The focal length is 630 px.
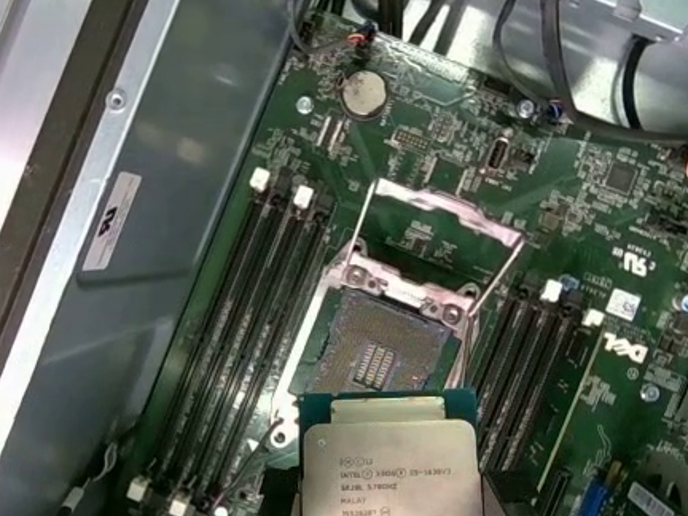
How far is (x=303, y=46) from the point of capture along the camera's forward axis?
0.280 m

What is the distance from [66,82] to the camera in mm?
143

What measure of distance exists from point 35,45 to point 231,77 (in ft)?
0.489

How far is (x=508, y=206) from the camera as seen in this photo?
28.5 cm

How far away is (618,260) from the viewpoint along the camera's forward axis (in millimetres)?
284

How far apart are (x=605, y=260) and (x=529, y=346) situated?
0.174 feet

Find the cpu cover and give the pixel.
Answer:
[448,211]

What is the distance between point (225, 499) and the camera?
293mm

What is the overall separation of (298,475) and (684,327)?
0.211 m

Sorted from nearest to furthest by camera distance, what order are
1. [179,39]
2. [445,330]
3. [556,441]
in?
[179,39] → [556,441] → [445,330]

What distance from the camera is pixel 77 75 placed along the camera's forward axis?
143 mm

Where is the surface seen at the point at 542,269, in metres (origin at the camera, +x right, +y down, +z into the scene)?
(0.090, 0.005, 0.286)

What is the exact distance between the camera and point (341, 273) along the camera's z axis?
11.26 inches

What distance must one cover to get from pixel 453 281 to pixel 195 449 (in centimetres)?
14.2

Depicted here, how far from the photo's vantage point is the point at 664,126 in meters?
0.295

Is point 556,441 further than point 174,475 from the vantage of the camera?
No

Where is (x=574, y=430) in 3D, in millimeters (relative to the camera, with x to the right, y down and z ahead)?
(105, 79, 286)
